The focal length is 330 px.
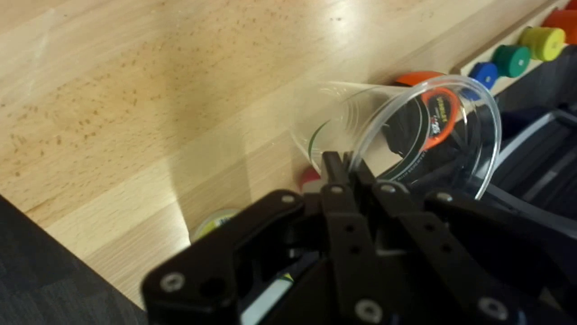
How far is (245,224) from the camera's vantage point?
0.342 ft

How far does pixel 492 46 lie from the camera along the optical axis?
1.414ft

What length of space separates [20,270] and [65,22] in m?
1.161

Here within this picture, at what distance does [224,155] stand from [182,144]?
0.041m

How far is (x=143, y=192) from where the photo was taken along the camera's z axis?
0.983 ft

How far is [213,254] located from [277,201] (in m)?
0.033

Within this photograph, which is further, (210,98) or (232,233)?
(210,98)

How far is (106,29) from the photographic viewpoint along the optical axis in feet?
0.802

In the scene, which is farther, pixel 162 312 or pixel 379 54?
pixel 379 54

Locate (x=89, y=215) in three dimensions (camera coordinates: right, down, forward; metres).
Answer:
(-0.173, 0.045, 0.287)

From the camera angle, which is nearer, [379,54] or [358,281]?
[358,281]

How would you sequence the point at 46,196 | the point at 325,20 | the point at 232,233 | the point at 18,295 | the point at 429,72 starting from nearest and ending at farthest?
1. the point at 232,233
2. the point at 46,196
3. the point at 325,20
4. the point at 429,72
5. the point at 18,295

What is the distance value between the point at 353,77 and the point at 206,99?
15.6 centimetres

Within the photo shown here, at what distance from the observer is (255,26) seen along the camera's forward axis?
288 millimetres

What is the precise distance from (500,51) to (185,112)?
1.379 ft

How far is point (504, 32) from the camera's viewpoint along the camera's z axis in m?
0.434

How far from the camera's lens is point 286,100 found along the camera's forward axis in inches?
12.89

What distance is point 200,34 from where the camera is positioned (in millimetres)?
272

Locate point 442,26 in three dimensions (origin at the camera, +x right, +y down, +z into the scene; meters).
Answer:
(0.176, -0.157, 0.379)

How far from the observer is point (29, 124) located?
0.246 meters

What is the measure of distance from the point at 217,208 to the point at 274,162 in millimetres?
75

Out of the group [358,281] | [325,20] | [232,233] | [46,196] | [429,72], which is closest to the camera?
[358,281]

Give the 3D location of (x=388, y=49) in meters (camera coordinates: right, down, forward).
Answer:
(0.107, -0.123, 0.357)
